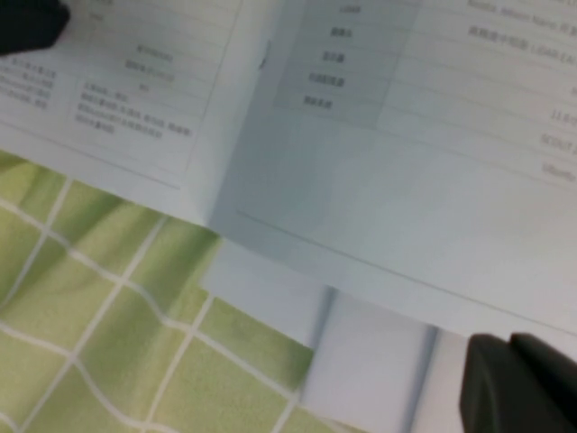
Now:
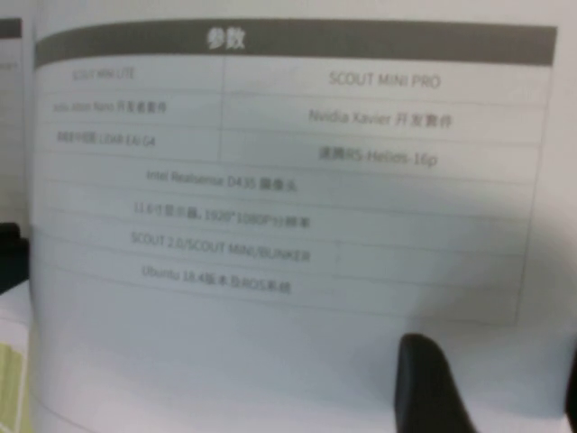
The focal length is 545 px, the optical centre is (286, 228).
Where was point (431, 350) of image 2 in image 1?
on the gripper
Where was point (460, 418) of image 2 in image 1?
on the gripper
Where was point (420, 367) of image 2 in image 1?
on the gripper
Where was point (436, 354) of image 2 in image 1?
on the gripper
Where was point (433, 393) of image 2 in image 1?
on the gripper
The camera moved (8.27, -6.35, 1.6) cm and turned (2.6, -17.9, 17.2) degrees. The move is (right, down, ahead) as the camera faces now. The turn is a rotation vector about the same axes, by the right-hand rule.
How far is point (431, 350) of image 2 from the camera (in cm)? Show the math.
Match in image 1: it moves with the camera, so can't triangulate
Depth ~ 10.6 cm
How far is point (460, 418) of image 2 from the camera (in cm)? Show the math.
Match in image 1: it moves with the camera, so can't triangulate
Depth ~ 8.4 cm
